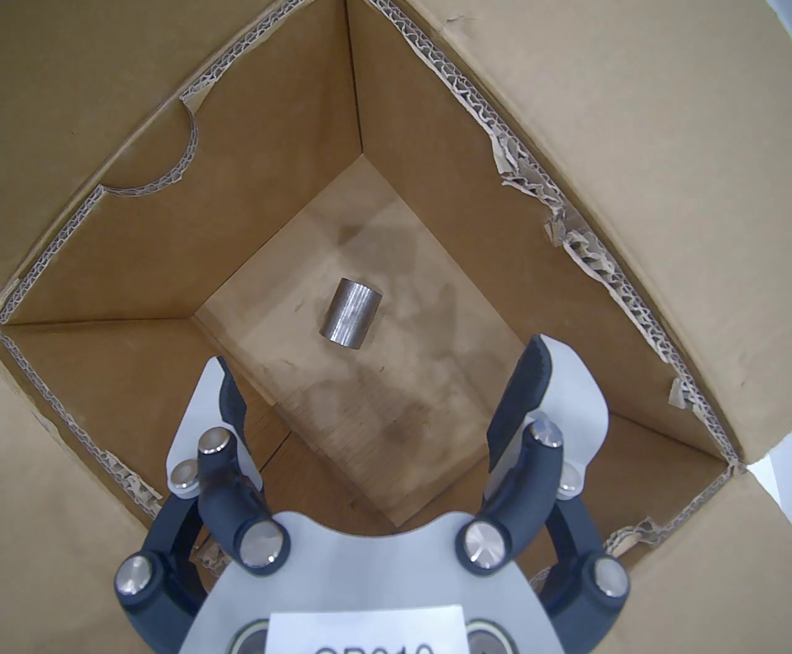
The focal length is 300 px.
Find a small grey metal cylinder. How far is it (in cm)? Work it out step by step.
Pixel: (351, 311)
Opposite edges: (337, 344), (363, 284)
Apparent size = √((363 - 337)² + (344 - 284)²) = 65 px
Physical size ≈ 5.3 cm
Distance = focal length × physical size / apparent size = 300 × 5.3 / 65 = 24.5 cm
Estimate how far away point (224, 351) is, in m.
0.27
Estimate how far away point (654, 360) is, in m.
0.14
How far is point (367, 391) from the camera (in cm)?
27.9
